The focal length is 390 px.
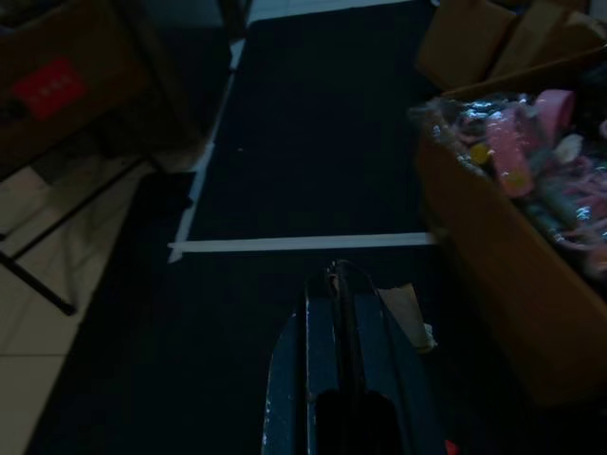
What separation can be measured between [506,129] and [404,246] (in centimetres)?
40.3

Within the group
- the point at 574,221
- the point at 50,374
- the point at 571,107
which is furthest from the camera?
the point at 50,374

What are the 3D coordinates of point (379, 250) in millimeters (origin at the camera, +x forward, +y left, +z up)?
(925, -185, -60)

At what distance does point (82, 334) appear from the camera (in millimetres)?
933

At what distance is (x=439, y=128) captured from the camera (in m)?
0.66

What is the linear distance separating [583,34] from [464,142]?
490 mm

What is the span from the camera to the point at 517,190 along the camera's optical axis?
0.57m

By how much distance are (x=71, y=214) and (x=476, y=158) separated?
2.980 feet

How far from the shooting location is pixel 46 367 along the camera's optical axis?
0.91m

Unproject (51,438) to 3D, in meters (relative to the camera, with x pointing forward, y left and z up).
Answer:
(0.799, 0.506, -0.430)

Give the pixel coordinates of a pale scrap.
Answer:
(411, 312)

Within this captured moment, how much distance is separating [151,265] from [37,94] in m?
0.49

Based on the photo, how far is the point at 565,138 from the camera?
59.9 centimetres

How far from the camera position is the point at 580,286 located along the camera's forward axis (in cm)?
47.5

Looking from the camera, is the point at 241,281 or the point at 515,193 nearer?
the point at 515,193

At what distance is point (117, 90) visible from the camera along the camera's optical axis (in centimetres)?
76.7

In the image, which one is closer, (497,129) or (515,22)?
(497,129)

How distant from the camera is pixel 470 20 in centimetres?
102.4
